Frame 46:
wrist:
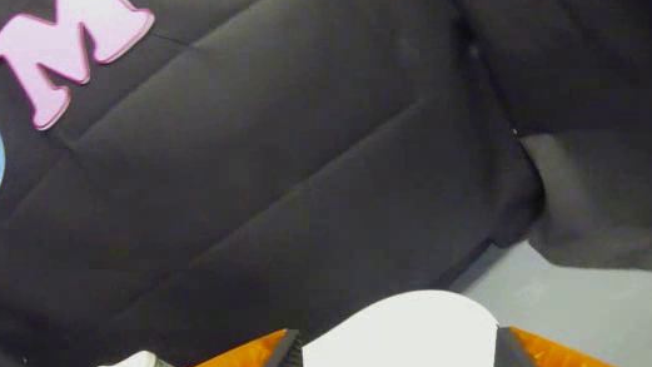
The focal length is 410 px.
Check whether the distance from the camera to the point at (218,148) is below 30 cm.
Nope
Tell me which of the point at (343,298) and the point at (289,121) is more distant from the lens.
The point at (343,298)
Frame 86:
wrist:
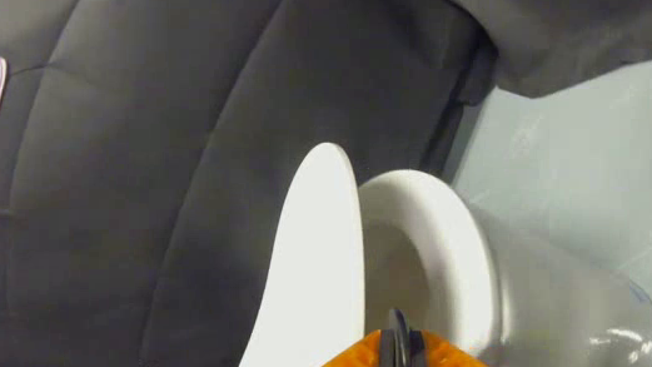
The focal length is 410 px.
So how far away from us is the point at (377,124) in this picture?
76.4 cm
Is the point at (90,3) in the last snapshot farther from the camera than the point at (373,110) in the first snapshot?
Nope
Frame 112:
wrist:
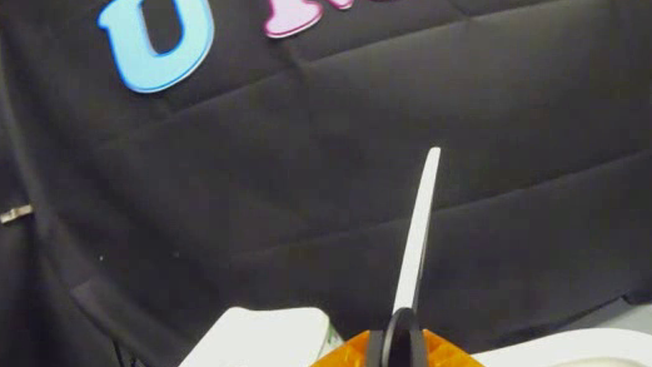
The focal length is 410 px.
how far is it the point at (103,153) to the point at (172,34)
35.9 cm
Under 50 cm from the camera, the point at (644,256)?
Nope
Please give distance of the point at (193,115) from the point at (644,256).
105.4 cm
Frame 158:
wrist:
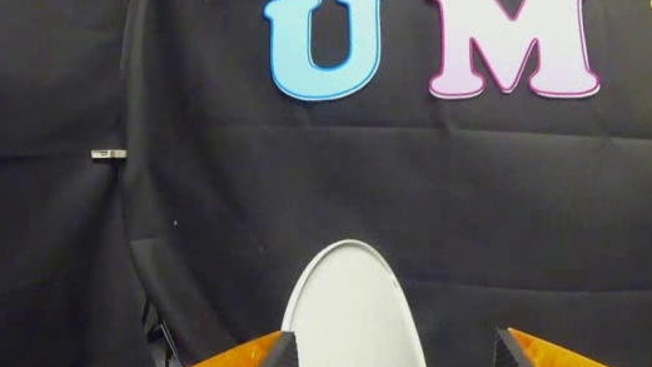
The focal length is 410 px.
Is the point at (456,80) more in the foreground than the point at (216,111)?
Yep
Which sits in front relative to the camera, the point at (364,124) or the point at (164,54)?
The point at (364,124)
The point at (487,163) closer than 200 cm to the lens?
Yep
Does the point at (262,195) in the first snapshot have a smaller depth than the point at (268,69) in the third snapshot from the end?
Nope
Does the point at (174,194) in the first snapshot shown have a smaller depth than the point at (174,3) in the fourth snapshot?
Yep
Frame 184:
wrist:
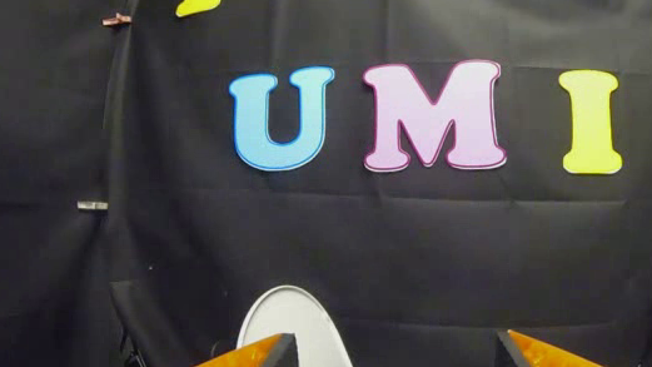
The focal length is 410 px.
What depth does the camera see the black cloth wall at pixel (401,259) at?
96.4 cm
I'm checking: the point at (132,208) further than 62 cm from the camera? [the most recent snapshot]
Yep
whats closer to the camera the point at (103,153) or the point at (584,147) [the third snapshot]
The point at (584,147)
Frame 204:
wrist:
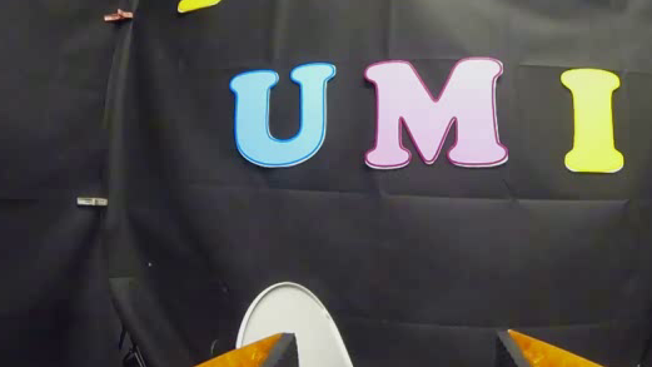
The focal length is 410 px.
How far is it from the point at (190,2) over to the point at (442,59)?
88.6 cm
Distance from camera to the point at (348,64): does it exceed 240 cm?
Nope
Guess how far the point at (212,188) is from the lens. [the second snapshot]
72.4 cm
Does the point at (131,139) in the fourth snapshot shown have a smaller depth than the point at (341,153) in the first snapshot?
Nope
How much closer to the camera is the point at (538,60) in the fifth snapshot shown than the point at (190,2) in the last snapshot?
33.4 cm
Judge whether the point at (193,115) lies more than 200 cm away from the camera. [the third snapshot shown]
Nope
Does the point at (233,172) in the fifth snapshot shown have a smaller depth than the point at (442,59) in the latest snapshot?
Nope
